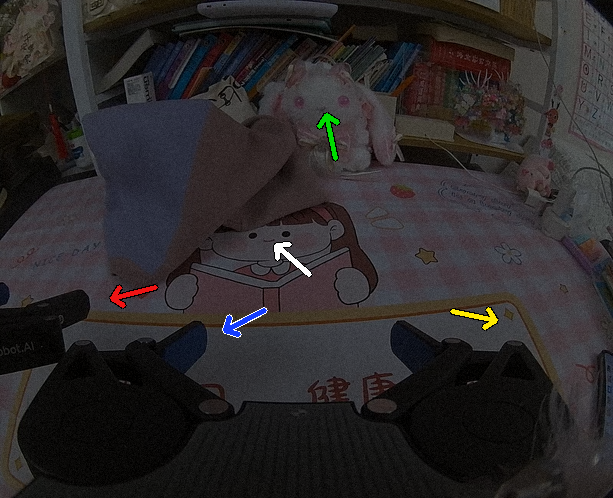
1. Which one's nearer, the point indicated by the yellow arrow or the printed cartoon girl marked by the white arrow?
point indicated by the yellow arrow
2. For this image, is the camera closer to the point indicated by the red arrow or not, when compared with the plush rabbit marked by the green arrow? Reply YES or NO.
YES
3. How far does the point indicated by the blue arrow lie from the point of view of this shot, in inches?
9
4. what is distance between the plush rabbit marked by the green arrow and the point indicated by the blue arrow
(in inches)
13
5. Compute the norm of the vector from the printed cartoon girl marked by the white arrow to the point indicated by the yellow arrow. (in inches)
10
